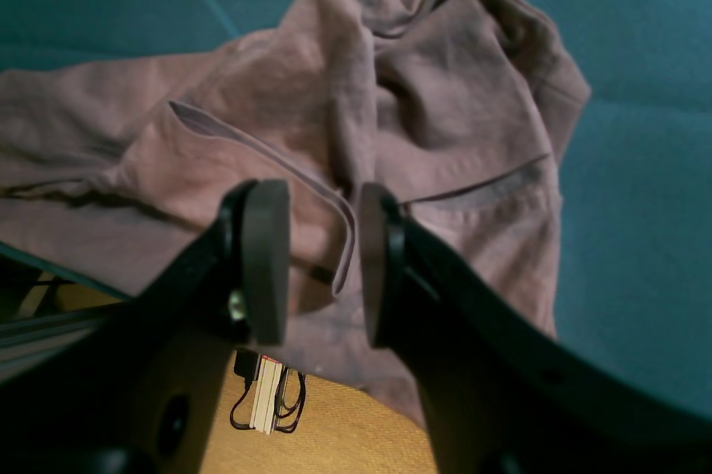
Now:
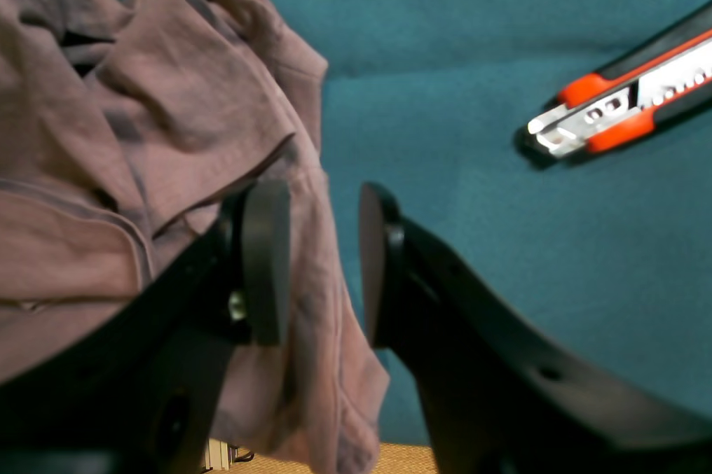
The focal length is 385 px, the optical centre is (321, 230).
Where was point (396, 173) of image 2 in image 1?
[630, 207]
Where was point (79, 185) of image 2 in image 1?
[317, 161]
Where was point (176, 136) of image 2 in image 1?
[420, 132]
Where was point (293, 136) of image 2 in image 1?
[546, 156]
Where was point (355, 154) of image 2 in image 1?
[590, 179]
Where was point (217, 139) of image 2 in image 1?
[457, 142]
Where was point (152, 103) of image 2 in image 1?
[411, 99]
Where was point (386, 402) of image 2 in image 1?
hidden
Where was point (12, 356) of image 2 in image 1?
hidden
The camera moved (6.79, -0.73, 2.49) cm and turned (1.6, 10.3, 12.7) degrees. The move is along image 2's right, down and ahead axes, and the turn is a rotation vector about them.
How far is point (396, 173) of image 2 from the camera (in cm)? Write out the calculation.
Match in image 1: (630, 207)
Lens distortion: small
Corrected for the turn = (630, 207) rotated by (-1.6, -10.3, -12.7) degrees = (520, 167)
Shift in x = 520 - 396 = 124 px
Pixels from centre = 520 - 321 = 199 px
Depth = (focal length × move right - pixels from centre × move ahead) / shift = (385 × 6.79 - 199 × 2.49) / 124 = (2614.15 - 495.51) / 124 = 2118.64 / 124 = 17.1 cm
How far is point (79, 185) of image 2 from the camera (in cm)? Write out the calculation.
Match in image 1: (317, 161)
Lens distortion: small
Corrected for the turn = (317, 161) rotated by (-1.6, -10.3, -12.7) degrees = (233, 181)
Shift in x = 233 - 79 = 154 px
Pixels from centre = 233 - 321 = -88 px
Depth = (focal length × move right - pixels from centre × move ahead) / shift = (385 × 6.79 - (-88) × 2.49) / 154 = (2614.15 - (-219.12)) / 154 = 2833.27 / 154 = 18.4 cm
